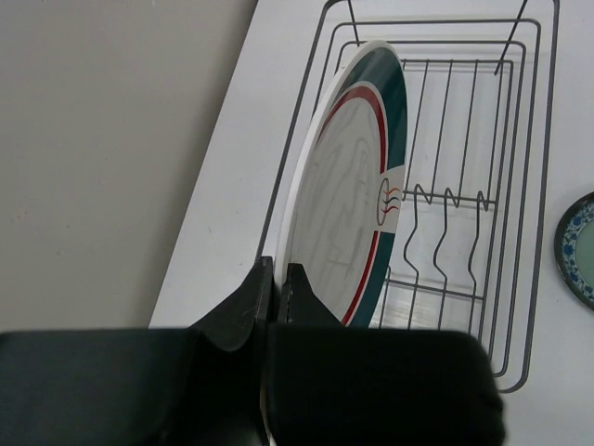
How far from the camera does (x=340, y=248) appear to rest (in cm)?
21.3

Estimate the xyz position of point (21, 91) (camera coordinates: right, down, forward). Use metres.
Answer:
(-0.251, -0.123, 0.329)

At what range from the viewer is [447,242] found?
430 mm

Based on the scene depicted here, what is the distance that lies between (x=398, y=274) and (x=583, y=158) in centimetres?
25.0

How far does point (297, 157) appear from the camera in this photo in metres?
0.52

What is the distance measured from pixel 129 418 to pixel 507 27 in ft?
2.03

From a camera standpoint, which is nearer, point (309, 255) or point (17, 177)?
point (309, 255)

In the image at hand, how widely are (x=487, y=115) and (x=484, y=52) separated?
0.10m

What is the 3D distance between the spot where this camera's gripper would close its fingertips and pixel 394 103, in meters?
0.13

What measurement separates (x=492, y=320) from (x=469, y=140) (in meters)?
0.22

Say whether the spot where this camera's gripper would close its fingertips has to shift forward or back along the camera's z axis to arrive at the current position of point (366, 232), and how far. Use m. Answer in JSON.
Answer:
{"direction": "forward", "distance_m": 0.094}

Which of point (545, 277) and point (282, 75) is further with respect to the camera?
point (282, 75)

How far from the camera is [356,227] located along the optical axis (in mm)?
231

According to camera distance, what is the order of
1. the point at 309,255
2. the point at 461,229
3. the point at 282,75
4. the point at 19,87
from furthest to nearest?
the point at 282,75 → the point at 461,229 → the point at 19,87 → the point at 309,255

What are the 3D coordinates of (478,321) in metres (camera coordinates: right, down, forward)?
(0.199, 0.105, 0.397)

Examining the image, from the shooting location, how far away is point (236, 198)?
0.53m

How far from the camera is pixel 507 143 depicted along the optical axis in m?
0.44

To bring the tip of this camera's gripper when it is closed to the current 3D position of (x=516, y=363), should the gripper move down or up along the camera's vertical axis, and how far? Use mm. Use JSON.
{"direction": "down", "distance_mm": 126}

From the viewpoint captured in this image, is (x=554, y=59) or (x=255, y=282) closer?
(x=255, y=282)

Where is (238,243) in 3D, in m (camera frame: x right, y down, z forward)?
(-0.081, 0.024, 0.505)

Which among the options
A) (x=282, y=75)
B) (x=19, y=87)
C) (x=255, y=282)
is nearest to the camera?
(x=255, y=282)

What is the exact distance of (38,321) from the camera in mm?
379

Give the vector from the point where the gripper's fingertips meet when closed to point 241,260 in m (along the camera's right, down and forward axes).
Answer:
(-0.069, 0.030, 0.347)

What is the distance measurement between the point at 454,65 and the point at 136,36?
0.41m

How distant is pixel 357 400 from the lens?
3.0 cm

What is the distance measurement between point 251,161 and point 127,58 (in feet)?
0.66

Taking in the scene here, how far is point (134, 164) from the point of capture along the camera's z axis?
465 mm
